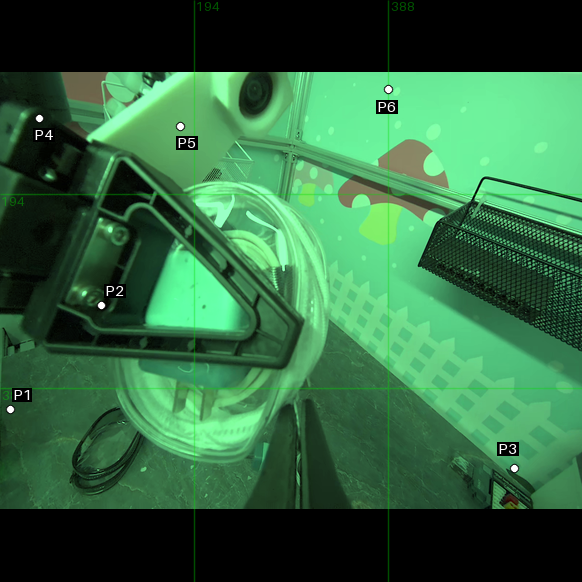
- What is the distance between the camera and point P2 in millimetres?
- about 82 mm
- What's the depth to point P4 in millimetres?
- about 74 mm
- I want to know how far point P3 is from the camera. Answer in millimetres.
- about 534 mm
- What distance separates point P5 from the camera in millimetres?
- about 107 mm
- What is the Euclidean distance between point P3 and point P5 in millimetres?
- about 808 mm
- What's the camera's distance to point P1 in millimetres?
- about 424 mm
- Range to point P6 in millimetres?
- about 551 mm
